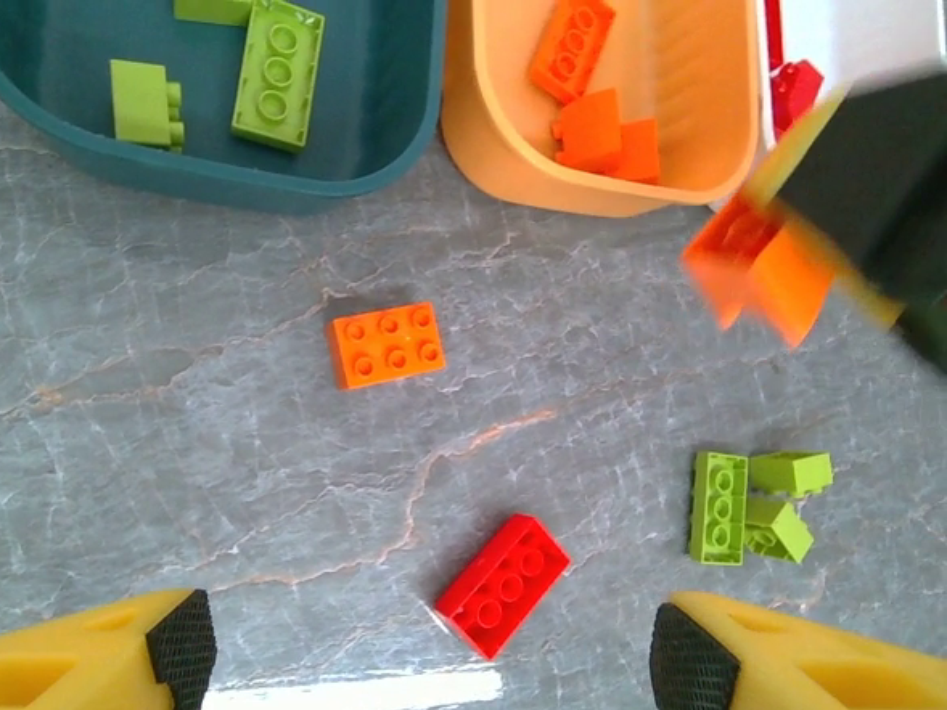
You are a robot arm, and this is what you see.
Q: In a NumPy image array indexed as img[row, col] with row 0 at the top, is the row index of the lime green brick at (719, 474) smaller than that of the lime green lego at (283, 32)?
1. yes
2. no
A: 2.
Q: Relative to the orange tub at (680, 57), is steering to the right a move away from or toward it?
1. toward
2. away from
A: 1.
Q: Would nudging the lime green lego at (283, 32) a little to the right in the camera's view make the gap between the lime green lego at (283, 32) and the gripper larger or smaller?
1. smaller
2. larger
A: 1.
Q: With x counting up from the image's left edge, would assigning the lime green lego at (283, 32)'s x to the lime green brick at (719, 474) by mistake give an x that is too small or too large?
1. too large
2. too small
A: 2.
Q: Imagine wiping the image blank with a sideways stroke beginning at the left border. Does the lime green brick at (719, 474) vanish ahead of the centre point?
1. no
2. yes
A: 1.
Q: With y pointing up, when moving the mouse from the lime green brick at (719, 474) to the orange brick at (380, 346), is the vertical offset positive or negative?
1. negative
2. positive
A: 2.
